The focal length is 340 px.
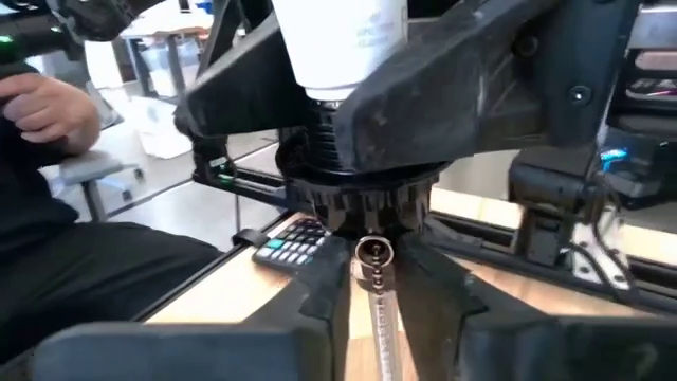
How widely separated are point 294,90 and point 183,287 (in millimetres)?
373

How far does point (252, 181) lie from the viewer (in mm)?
652

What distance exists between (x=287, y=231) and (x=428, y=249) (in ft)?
1.30

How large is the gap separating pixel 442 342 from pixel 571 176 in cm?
32.7

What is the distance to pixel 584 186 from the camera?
1.040 ft

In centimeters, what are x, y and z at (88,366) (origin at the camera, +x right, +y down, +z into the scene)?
(-2.6, 1.9, 3.5)

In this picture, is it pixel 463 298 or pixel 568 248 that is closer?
pixel 463 298

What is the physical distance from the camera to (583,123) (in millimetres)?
101

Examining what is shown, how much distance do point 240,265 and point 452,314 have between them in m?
0.41

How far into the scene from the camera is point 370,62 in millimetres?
85

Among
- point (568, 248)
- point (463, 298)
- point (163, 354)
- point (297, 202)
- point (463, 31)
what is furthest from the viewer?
point (297, 202)

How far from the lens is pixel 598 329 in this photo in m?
0.03

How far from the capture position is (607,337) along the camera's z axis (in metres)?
0.03

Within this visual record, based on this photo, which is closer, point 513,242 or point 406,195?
point 406,195

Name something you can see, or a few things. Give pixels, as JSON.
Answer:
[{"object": "ball chain", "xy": [377, 277]}, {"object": "black socket", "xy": [360, 174]}]

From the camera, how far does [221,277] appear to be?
42.0cm

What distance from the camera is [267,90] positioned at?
0.358ft

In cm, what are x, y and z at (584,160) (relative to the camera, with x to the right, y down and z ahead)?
(23.4, -2.7, 32.0)
